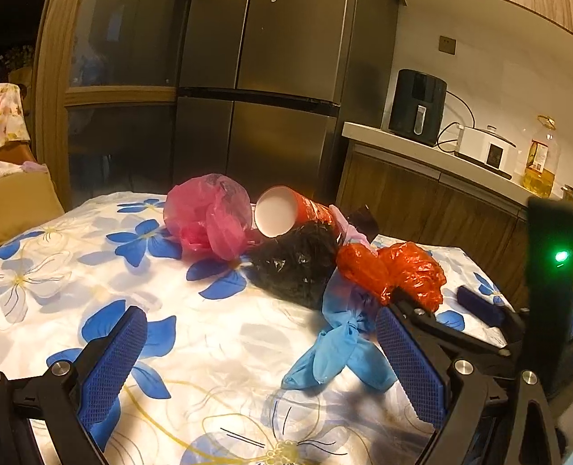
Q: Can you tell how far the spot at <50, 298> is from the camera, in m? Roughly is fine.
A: Maybe 0.16 m.
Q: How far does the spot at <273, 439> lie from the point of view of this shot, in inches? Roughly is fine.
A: Roughly 5 in from the viewpoint.
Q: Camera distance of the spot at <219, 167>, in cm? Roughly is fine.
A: The camera is 101 cm from the spot at <219, 167>.
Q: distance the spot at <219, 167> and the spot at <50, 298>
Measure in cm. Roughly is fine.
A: It's about 90 cm.
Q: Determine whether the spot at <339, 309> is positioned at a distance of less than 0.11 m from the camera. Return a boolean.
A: false
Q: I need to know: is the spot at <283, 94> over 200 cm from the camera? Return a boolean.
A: false
